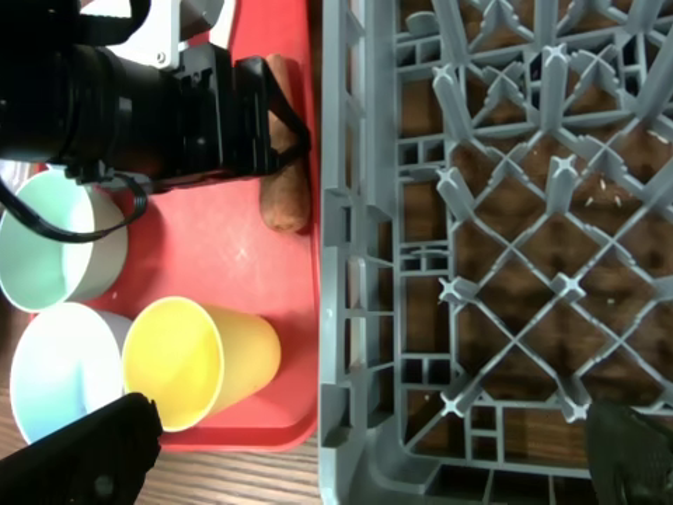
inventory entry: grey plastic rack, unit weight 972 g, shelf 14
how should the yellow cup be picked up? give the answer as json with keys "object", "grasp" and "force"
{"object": "yellow cup", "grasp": "pinch the wall near the rim", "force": "gentle"}
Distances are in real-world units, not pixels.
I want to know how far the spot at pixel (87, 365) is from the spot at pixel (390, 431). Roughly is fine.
29 cm
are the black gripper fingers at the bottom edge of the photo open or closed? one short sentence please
the gripper is open, with its fingers spread wide apart.
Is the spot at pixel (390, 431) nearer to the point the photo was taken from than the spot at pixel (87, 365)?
yes
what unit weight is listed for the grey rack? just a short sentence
the listed unit weight is 972 g.
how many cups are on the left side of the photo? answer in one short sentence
there are three cups.
